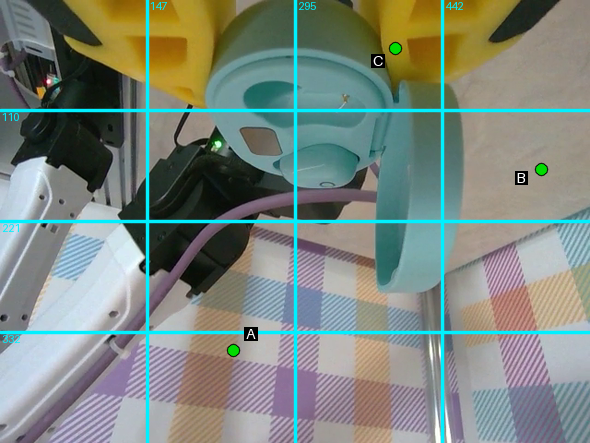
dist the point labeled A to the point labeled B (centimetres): 61.1
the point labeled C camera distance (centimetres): 6.1
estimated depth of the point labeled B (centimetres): 52.5
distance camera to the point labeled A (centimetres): 70.2
